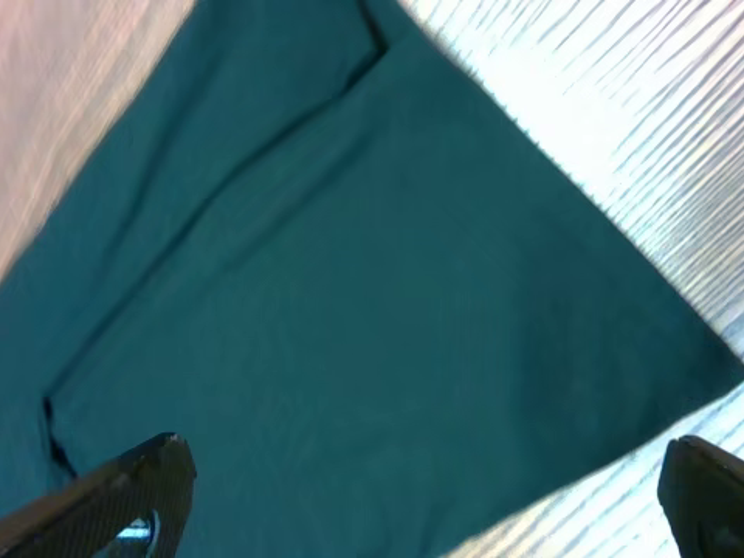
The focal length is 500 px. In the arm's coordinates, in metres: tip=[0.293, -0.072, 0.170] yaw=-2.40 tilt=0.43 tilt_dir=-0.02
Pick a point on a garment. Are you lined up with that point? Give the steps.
Garment: pixel (323, 285)
Where the gripper would land: (534, 300)
Error right in the picture ≈ -0.127 m
Error up in the picture ≈ -0.001 m
Picture right, in the arm's axes = (cos(yaw), sin(yaw)) = (cos(-2.40), sin(-2.40)) = (-0.737, -0.675)
Picture up, in the arm's axes = (-sin(yaw), cos(yaw)) = (0.675, -0.737)
Move = error right × picture right + error up × picture up = -0.127 × (-0.737, -0.675) + (-0.001) × (0.675, -0.737) = (0.093, 0.086) m
Goal = tip + move = (0.293, -0.072) + (0.093, 0.086) = (0.386, 0.014) m
Length of the move = √(0.093² + 0.086²) = 0.127 m
Lined up (within 0.02 m)? 0.127 ≥ 0.02, so no
